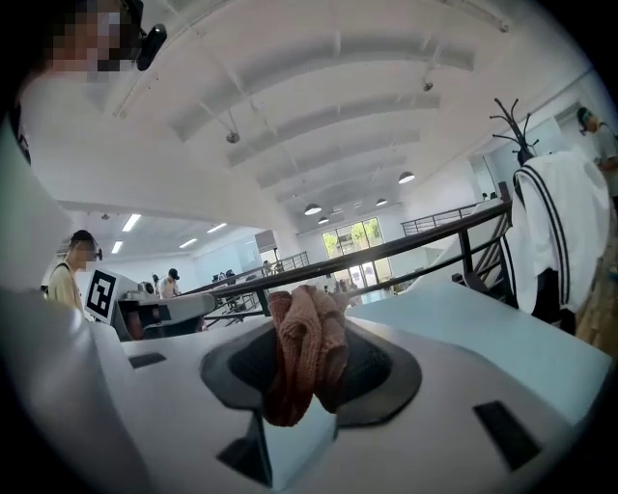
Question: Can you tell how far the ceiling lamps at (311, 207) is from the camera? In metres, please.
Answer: 4.10

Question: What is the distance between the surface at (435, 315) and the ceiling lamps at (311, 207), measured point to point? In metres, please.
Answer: 3.95

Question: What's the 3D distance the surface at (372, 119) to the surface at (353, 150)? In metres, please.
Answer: 1.12

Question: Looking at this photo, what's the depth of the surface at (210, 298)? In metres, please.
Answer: 0.17

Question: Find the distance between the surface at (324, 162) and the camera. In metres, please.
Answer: 3.99

